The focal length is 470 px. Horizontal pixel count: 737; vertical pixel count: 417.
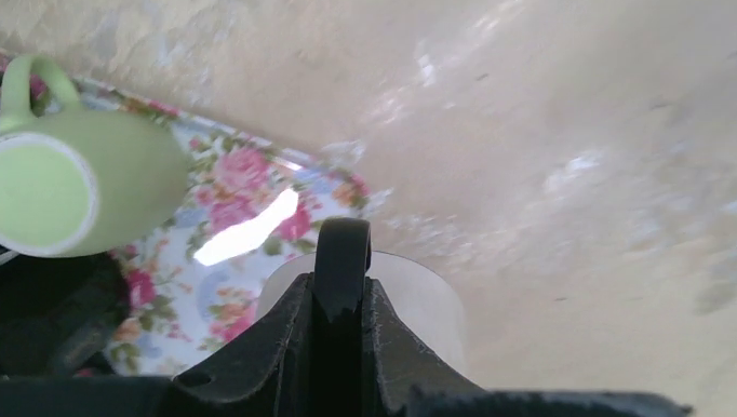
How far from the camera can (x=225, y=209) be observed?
1.043ft

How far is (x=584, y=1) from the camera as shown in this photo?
31.5 centimetres

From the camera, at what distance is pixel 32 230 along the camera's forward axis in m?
0.209

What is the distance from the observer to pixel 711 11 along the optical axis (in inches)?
12.75

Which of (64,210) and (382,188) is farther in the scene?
(382,188)

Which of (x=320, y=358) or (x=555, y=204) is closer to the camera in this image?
(x=320, y=358)

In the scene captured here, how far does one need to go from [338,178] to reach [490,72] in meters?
0.127

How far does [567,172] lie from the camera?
13.29 inches

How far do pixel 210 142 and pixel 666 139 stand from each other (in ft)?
1.068

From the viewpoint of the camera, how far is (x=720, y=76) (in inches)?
13.13

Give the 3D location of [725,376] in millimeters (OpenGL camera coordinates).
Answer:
(297, -140, -384)

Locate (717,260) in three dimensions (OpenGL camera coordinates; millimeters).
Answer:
(273, -41, -362)

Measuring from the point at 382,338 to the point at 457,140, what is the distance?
0.252 metres

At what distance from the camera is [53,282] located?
264 millimetres

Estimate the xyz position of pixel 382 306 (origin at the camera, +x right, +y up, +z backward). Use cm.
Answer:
(0.3, -2.4, -11.3)

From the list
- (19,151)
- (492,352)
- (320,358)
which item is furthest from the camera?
(492,352)

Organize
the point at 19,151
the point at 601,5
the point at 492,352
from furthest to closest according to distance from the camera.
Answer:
the point at 492,352
the point at 601,5
the point at 19,151

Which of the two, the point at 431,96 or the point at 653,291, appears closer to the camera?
the point at 431,96

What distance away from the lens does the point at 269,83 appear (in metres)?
0.308

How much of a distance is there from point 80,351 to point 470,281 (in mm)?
258

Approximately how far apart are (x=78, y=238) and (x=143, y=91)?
0.417ft

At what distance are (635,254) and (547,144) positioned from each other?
0.114m

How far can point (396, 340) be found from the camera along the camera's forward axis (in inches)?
3.60
